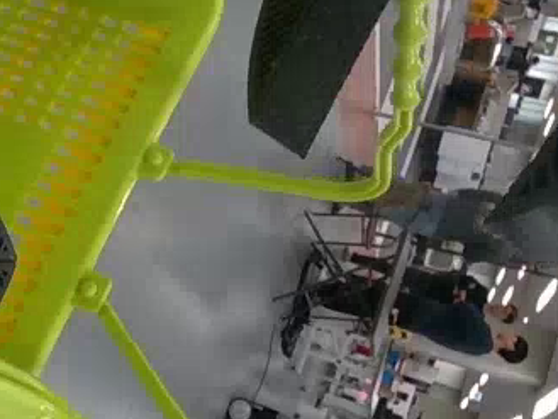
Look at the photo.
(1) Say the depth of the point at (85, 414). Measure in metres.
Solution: 2.381 metres.
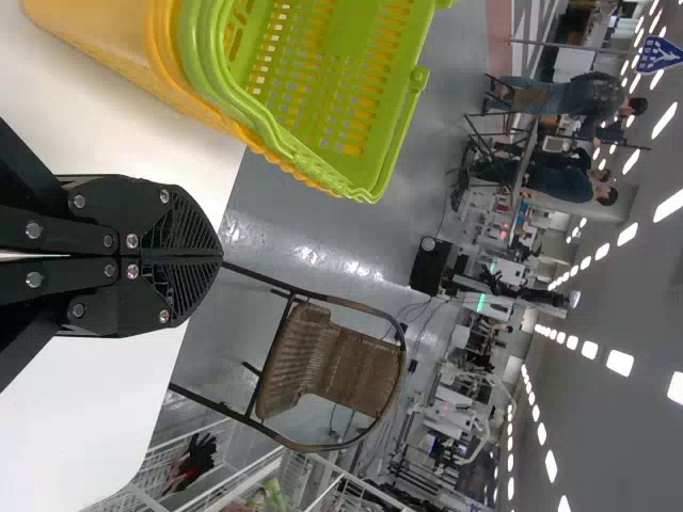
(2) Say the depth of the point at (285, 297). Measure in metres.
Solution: 2.062 metres.
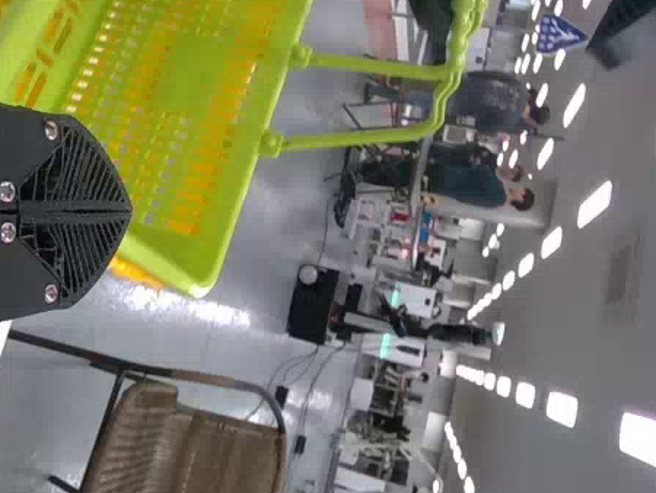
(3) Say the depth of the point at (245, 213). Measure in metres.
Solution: 3.139 metres.
